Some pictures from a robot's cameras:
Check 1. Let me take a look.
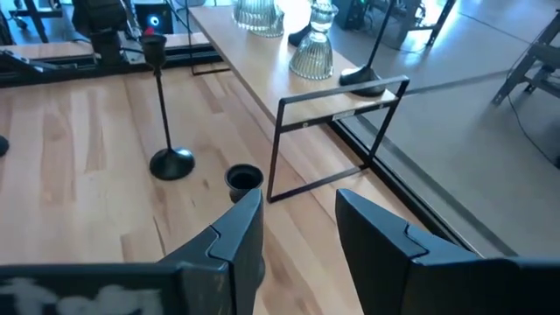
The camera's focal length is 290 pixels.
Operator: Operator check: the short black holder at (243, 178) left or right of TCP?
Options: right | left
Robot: left
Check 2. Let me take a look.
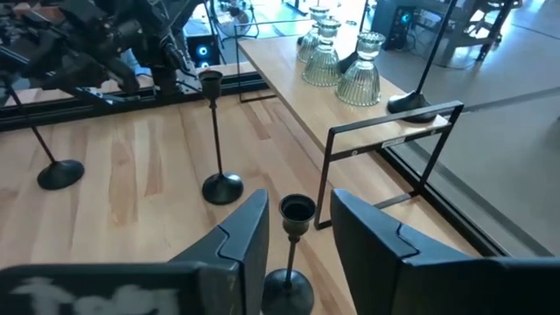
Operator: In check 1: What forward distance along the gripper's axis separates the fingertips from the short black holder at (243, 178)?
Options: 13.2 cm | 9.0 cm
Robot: 13.2 cm
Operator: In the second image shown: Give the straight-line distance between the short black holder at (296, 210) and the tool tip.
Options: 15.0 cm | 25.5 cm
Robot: 15.0 cm
